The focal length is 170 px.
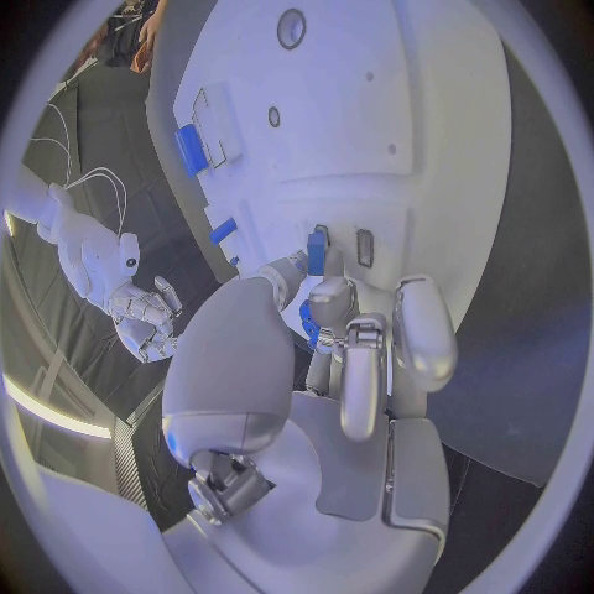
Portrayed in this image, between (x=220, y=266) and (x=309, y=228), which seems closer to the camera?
(x=309, y=228)

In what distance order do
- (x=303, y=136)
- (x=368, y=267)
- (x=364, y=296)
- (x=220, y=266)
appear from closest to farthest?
(x=303, y=136), (x=368, y=267), (x=364, y=296), (x=220, y=266)

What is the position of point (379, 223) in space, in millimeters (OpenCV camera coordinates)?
(48, -37, 92)

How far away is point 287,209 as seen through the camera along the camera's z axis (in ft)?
0.473

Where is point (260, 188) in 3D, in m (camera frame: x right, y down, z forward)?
(-0.040, -0.090, 0.156)

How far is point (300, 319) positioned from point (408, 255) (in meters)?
0.197

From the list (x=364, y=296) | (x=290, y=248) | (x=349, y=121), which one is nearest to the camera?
(x=349, y=121)

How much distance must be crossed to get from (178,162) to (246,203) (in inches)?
11.95

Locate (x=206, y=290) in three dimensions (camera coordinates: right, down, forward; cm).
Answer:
(-72.5, -5.3, 118.9)

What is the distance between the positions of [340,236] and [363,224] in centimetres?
2.1

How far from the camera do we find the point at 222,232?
0.658 ft

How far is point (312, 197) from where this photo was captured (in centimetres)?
12.0

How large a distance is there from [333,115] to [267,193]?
0.096m

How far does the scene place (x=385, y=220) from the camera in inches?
3.50

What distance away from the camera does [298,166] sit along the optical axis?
107 millimetres

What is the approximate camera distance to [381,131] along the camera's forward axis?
0.203ft

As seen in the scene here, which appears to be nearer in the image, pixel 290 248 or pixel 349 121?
pixel 349 121

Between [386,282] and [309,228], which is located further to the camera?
[309,228]

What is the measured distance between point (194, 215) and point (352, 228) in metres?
0.472

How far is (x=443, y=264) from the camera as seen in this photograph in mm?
80

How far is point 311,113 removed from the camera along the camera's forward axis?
7.8 cm

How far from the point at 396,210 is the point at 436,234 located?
0.026 m

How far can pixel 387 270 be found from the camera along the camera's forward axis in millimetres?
105
